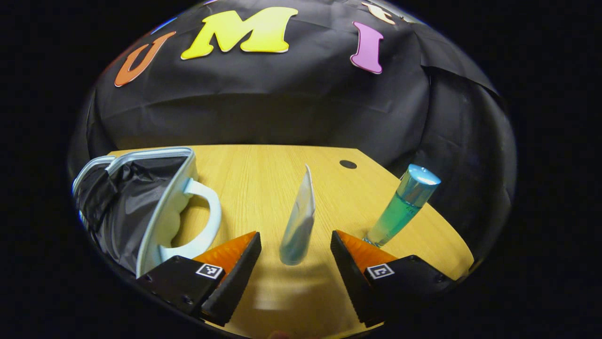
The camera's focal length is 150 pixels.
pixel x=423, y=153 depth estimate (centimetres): 49.4
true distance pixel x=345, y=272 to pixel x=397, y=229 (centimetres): 8.9
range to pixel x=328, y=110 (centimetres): 45.6
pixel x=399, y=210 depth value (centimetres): 12.6
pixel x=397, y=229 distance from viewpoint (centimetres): 13.3
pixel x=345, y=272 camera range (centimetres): 8.7
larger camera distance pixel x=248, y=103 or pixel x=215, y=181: pixel x=248, y=103
